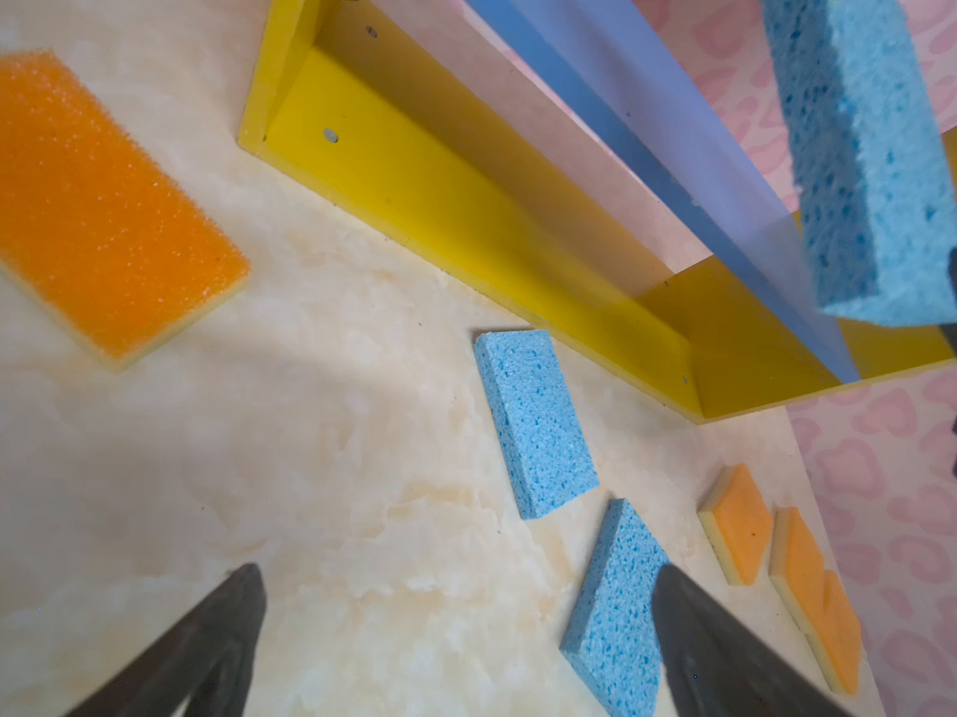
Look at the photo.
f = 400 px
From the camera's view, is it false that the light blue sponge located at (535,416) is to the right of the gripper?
no
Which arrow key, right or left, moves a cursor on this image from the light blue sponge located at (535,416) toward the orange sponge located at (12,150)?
left
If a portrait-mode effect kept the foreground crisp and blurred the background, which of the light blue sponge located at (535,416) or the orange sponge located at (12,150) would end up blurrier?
the light blue sponge
